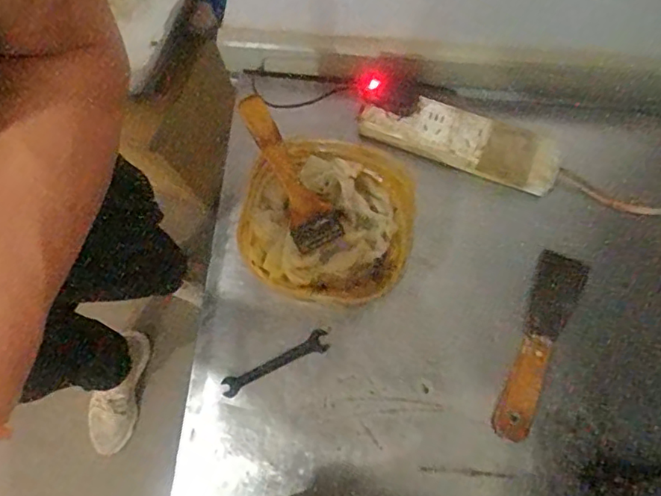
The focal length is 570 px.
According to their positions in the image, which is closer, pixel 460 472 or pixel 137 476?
pixel 460 472

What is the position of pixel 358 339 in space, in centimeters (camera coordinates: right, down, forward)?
(2.8, 9.0, 55.8)

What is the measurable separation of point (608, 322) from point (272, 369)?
1.054ft

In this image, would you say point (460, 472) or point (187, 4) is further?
point (187, 4)

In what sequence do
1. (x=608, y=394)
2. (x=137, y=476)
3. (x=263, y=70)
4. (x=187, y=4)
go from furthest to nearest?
1. (x=137, y=476)
2. (x=187, y=4)
3. (x=263, y=70)
4. (x=608, y=394)

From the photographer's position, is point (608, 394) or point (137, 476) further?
point (137, 476)

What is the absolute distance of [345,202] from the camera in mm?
538

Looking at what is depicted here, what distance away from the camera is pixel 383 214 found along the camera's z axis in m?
0.554

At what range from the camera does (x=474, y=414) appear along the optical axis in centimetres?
54.7

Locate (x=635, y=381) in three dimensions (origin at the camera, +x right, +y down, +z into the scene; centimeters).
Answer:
(27.7, 12.1, 51.5)

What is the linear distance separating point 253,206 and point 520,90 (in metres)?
0.298

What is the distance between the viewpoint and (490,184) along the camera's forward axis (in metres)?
0.562

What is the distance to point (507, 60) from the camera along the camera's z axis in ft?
1.778

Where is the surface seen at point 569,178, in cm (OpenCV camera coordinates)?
(23.5, -6.9, 55.7)

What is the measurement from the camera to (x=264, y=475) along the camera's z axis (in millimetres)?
541

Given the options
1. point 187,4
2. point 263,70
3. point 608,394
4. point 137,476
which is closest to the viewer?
point 608,394

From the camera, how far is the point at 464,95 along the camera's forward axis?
0.616 metres

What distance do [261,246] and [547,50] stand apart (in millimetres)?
319

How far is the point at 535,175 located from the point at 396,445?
0.293 meters

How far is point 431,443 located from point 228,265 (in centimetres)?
26.5

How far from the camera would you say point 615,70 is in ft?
1.727

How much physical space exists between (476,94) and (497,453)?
0.367m

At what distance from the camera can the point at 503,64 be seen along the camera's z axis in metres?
0.550
